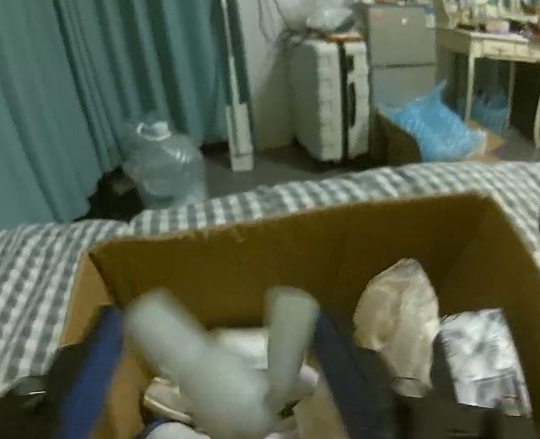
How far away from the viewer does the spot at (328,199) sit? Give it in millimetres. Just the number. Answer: 373
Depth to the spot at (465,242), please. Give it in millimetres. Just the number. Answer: 203
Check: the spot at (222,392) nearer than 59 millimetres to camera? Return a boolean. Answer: False
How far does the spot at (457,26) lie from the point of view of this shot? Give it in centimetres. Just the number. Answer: 167.2
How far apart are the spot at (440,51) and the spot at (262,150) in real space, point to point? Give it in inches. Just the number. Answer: 47.4
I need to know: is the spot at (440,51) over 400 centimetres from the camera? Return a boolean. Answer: False
